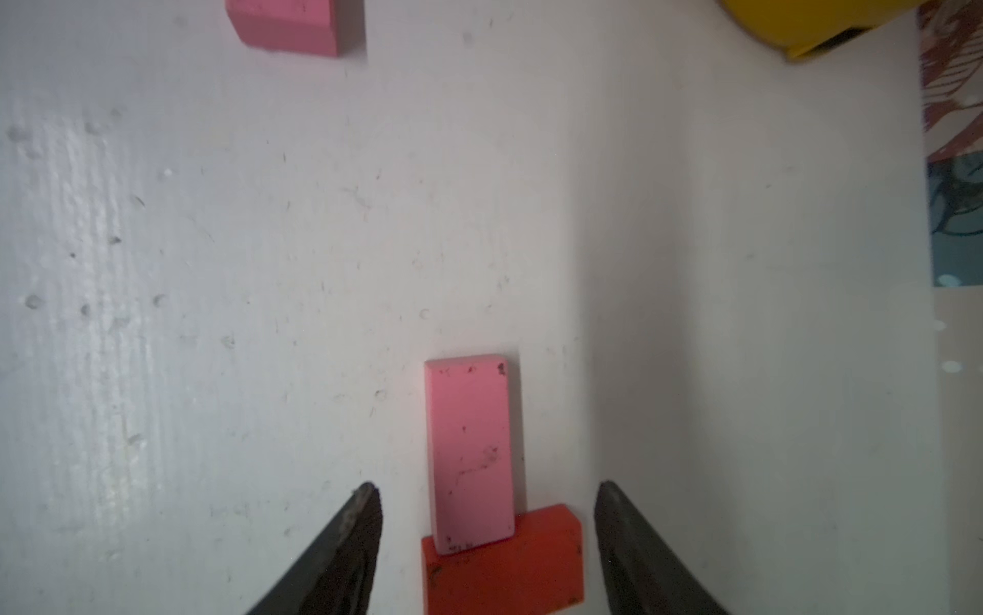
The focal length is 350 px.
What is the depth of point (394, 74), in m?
0.128
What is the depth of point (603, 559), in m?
0.091
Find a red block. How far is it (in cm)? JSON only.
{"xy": [520, 575], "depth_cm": 12.5}
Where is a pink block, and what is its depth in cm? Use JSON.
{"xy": [472, 509], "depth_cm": 12.1}
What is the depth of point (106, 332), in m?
0.102
